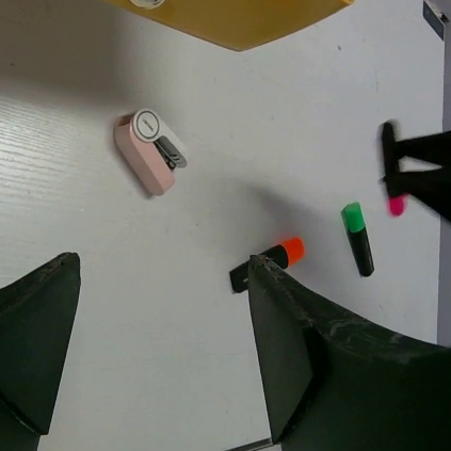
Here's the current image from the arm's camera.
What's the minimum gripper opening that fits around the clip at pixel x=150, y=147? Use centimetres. 4.3 centimetres
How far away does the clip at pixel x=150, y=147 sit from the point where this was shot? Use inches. 12.6 inches
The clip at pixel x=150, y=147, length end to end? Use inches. 2.5 inches
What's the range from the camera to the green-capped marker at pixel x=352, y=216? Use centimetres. 54.3 centimetres
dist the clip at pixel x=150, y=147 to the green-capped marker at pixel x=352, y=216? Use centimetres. 33.7 centimetres
